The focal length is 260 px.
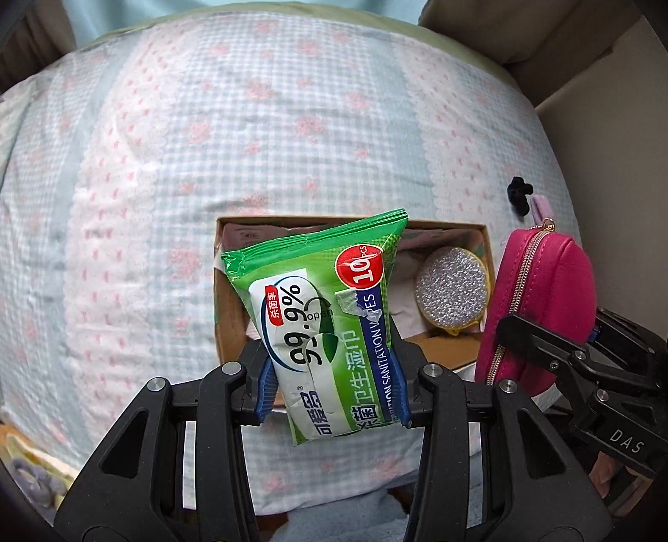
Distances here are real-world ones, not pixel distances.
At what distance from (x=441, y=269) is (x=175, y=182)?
38.5cm

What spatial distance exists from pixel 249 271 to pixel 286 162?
29.0 centimetres

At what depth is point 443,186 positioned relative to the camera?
0.401 m

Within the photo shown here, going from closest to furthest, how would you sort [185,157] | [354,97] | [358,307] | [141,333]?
[358,307]
[141,333]
[185,157]
[354,97]

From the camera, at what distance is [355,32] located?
393 millimetres

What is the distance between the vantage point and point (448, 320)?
1.048 ft

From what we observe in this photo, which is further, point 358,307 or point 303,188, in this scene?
point 303,188

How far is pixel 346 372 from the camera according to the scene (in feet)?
0.299

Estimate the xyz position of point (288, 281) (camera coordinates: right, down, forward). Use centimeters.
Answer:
(-1.6, 0.4, 9.0)

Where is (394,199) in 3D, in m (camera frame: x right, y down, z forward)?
(0.091, -0.108, 0.375)

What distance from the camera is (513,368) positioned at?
107 mm

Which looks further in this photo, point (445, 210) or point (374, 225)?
point (445, 210)

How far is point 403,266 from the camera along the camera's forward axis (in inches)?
14.02

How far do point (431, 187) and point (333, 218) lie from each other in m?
0.237

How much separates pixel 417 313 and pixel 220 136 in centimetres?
38.7

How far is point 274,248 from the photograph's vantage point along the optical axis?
3.93 inches

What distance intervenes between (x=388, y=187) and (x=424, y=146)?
121 mm

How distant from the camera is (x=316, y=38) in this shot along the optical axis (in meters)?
0.367

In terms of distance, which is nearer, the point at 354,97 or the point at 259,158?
the point at 259,158

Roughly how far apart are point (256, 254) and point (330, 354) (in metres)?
0.048

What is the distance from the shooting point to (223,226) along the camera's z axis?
22.2cm

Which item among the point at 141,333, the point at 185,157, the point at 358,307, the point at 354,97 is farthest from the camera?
the point at 354,97

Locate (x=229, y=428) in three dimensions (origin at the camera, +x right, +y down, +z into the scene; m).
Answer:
(-0.028, 0.043, 0.056)
